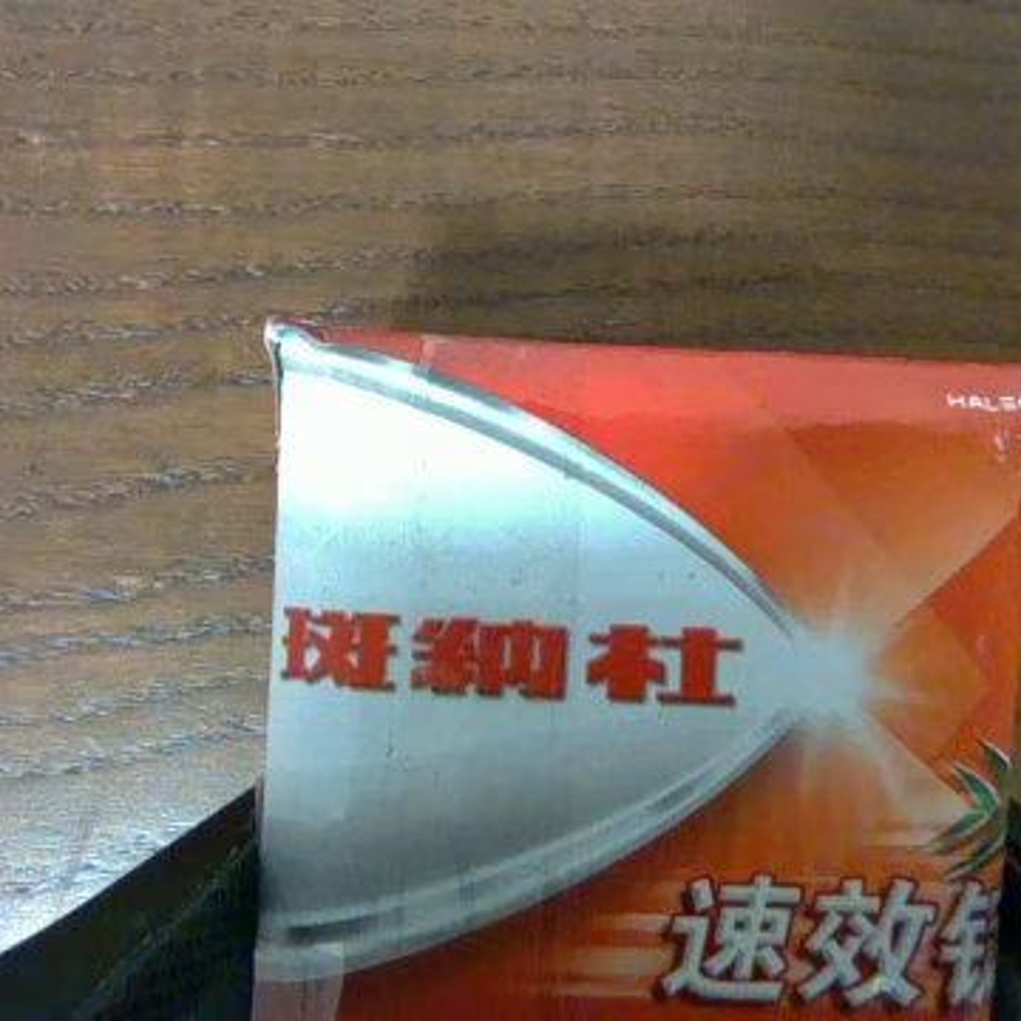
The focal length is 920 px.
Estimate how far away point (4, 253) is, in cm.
10.2
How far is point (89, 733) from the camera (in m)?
0.102
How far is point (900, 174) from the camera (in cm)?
11.3
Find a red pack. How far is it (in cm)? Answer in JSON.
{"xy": [656, 562], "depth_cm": 7.4}
